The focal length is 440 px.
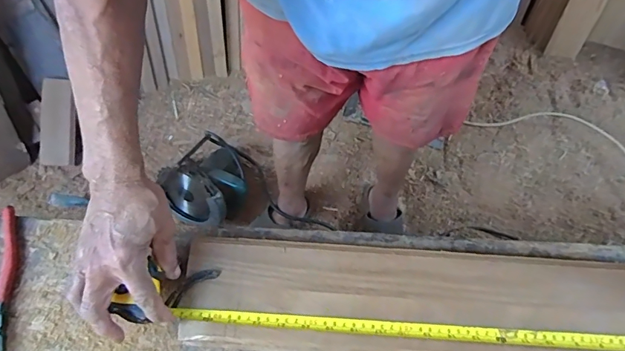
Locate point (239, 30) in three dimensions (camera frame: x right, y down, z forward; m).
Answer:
(-0.212, -0.416, 1.282)

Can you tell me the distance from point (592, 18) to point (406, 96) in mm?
1039

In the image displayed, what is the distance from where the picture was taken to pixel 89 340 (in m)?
0.46

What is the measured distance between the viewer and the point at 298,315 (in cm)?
45.6

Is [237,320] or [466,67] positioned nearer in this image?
[237,320]

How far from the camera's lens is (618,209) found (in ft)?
4.22

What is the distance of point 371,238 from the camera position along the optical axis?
0.53 m

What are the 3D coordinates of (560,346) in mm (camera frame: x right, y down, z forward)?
(257, 178, 466)

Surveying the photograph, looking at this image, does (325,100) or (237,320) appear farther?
(325,100)

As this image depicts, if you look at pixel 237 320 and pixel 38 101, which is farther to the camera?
pixel 38 101

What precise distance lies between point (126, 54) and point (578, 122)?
4.480 feet

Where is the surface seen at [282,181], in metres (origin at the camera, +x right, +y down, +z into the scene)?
(-0.072, 0.014, 1.023)

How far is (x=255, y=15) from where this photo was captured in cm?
61.5

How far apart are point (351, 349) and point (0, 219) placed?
0.43 meters

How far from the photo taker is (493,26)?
591 mm

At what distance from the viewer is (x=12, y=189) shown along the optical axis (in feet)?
3.47

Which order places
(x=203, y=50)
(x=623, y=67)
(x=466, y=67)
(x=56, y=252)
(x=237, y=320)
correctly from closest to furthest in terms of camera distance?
(x=237, y=320)
(x=56, y=252)
(x=466, y=67)
(x=203, y=50)
(x=623, y=67)

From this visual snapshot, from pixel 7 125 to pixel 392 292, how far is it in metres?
1.03

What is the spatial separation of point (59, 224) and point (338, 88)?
0.45 m

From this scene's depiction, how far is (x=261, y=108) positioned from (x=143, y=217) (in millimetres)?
455

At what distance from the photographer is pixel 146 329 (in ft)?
1.53

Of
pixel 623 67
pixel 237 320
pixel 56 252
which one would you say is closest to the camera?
pixel 237 320

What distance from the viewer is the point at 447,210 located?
1.24 meters
